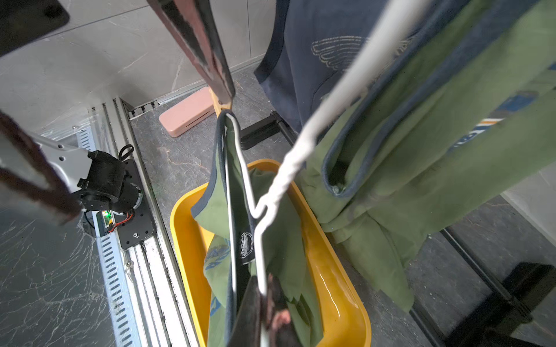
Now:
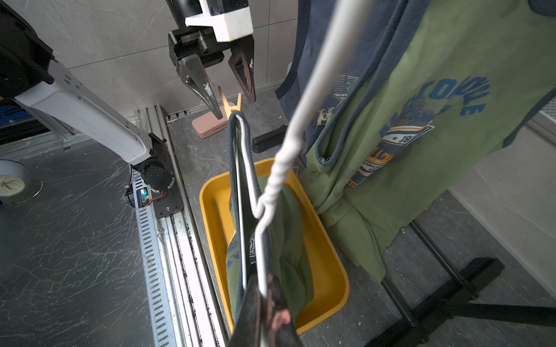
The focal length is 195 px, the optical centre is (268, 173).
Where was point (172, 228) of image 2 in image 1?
[144, 259]
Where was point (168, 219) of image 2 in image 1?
[137, 247]
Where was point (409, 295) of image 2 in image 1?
[442, 319]
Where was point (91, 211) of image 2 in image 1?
[41, 246]
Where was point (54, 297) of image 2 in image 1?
out of view
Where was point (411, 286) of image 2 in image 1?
[444, 308]
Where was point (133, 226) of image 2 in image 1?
[94, 261]
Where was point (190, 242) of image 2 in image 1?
[168, 274]
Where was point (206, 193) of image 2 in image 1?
[180, 214]
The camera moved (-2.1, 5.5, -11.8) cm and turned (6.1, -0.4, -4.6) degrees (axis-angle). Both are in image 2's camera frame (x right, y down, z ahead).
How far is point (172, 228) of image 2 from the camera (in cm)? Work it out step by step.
In image 1: (144, 259)
Lens distortion: small, but non-square pixels can throw off triangulation
Depth by eye ~ 50.7 cm
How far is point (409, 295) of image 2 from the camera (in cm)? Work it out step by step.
In image 1: (442, 319)
Lens distortion: small, but non-square pixels can throw off triangulation
Depth by eye ~ 45.0 cm
